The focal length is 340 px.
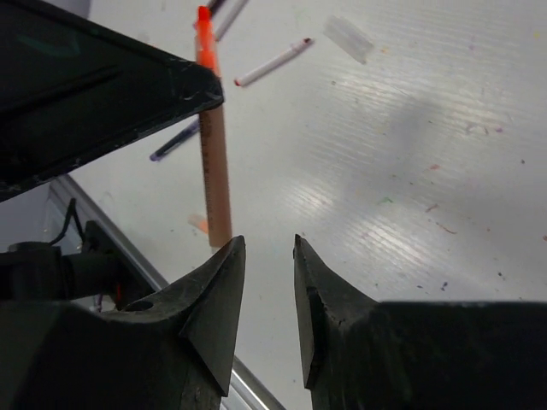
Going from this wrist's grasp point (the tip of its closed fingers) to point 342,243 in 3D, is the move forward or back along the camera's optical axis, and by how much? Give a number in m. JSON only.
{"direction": "forward", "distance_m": 0.117}

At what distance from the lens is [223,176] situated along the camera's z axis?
14.8cm

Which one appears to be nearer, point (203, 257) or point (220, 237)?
point (220, 237)

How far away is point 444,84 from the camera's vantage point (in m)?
0.217

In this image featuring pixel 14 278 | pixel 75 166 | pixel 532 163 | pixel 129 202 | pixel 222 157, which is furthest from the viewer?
pixel 129 202

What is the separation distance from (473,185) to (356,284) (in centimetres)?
10.9

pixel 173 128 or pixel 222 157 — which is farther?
pixel 173 128

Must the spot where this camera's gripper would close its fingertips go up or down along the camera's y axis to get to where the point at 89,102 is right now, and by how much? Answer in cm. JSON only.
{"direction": "up", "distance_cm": 5.4}

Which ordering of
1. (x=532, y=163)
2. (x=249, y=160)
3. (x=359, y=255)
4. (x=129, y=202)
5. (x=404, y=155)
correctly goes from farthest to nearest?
(x=129, y=202)
(x=249, y=160)
(x=359, y=255)
(x=404, y=155)
(x=532, y=163)

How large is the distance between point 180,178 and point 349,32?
24.5cm

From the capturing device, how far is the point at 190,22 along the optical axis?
380 millimetres

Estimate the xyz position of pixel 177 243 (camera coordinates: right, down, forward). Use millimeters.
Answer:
(-125, 48, 407)

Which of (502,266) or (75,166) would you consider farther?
(502,266)

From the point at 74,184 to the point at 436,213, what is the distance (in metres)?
0.614

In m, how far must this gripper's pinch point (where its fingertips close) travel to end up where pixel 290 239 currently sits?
0.151

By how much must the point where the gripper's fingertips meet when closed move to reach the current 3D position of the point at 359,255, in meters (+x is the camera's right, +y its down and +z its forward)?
(0.066, 0.022, 0.108)

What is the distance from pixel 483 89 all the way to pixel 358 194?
105 millimetres

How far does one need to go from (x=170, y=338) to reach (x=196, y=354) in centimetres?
1.7

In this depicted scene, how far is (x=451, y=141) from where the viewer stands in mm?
215

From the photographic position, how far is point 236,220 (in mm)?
342

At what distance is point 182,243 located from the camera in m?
0.401

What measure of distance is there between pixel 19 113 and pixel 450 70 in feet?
0.751

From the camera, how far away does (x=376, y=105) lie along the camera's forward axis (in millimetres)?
246

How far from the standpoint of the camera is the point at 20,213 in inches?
25.48

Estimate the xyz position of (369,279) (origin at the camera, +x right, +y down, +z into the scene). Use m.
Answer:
(0.068, 0.058, 0.253)

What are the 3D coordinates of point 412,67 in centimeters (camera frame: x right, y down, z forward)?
(9.1, -9.3, 22.9)

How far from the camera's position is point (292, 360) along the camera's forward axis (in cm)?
30.2
